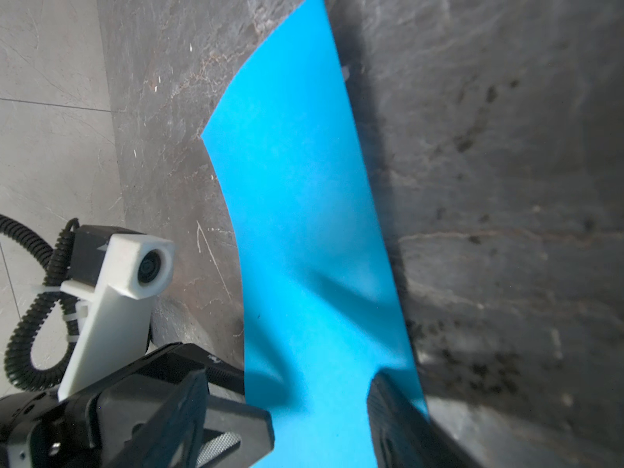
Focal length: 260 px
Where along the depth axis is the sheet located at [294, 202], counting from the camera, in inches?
4.5 in.
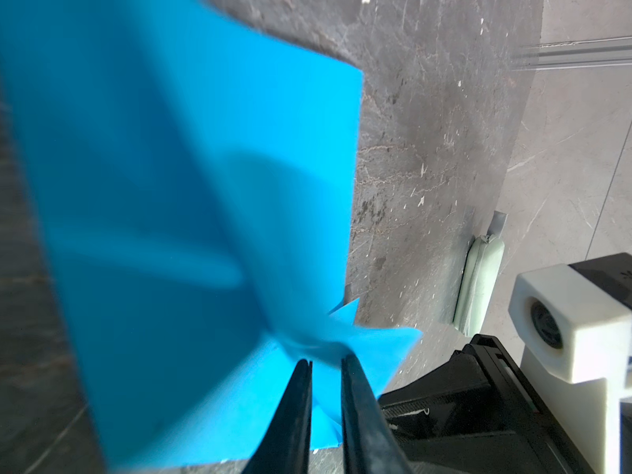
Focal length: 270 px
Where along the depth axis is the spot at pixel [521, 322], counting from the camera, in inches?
4.6 in.
